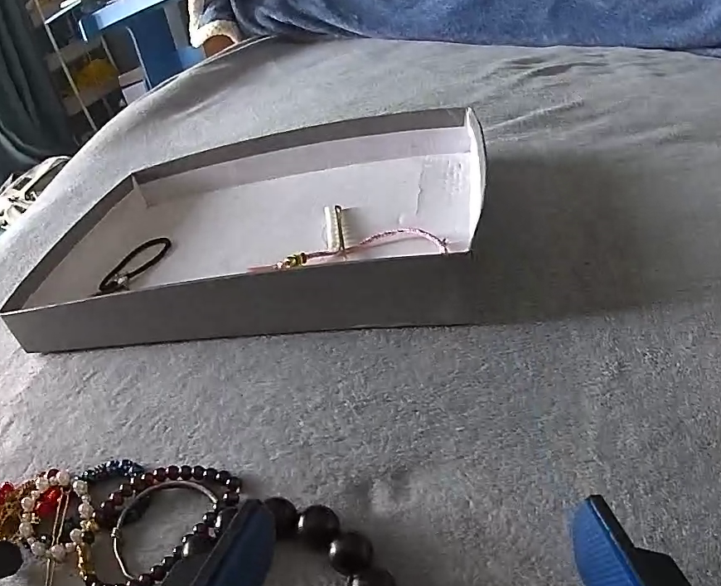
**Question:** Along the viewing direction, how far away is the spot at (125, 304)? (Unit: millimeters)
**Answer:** approximately 241 mm

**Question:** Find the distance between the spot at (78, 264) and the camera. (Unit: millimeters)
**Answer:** approximately 350 mm

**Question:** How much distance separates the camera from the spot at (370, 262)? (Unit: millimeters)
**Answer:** approximately 204 mm

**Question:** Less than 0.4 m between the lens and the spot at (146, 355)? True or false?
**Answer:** true

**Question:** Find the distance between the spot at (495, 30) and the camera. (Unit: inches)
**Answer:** approximately 31.3 in

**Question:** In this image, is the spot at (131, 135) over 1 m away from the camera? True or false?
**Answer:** false

